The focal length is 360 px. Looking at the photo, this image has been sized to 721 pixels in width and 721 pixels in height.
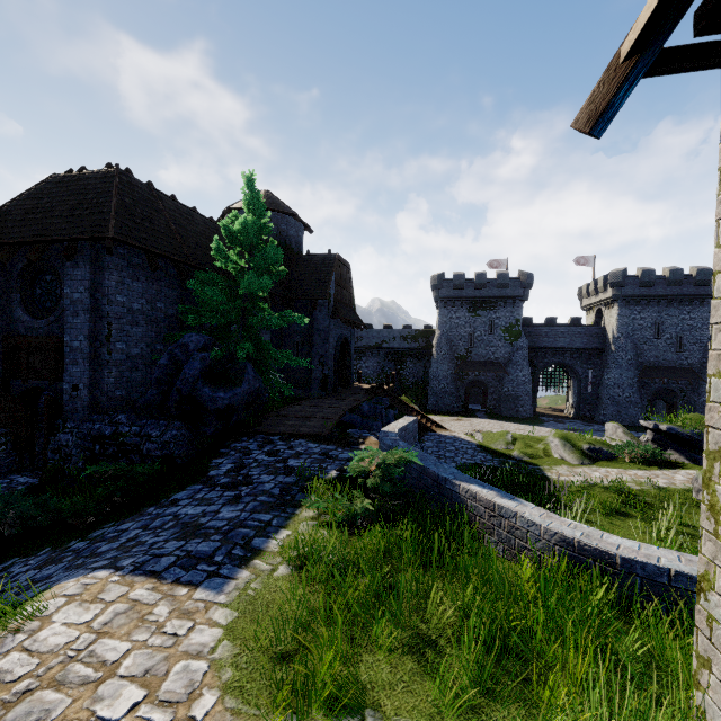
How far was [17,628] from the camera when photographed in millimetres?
3537

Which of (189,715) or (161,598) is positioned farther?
(161,598)

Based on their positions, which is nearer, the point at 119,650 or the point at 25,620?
the point at 119,650

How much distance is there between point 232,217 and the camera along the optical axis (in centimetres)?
1401

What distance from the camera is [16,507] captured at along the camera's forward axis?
8055 mm

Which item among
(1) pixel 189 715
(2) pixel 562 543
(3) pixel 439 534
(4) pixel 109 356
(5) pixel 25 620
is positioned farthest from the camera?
(4) pixel 109 356

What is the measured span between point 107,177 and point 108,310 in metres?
5.19

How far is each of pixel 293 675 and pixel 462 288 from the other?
146 ft

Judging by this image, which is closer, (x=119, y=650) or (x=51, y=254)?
(x=119, y=650)

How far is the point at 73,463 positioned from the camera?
428 inches

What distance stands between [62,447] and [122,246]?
6.46 metres

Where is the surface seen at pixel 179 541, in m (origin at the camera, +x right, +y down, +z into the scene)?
(-2.67, 2.67, 5.32)

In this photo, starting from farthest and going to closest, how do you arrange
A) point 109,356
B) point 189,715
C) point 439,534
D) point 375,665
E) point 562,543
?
point 109,356 → point 439,534 → point 562,543 → point 375,665 → point 189,715

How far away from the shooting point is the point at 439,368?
1758 inches

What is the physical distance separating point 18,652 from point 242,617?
6.30 ft

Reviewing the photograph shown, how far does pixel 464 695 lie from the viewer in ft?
9.68

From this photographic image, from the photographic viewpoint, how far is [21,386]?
39.9 ft

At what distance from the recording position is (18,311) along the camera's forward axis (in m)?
12.0

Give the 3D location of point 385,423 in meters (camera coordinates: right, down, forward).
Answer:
(1.30, 3.20, 18.42)

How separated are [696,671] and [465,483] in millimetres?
3452

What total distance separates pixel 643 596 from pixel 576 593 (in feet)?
2.45

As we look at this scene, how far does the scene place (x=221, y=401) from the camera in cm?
1036

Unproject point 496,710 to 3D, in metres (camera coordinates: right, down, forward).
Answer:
(1.07, 2.75, 2.84)
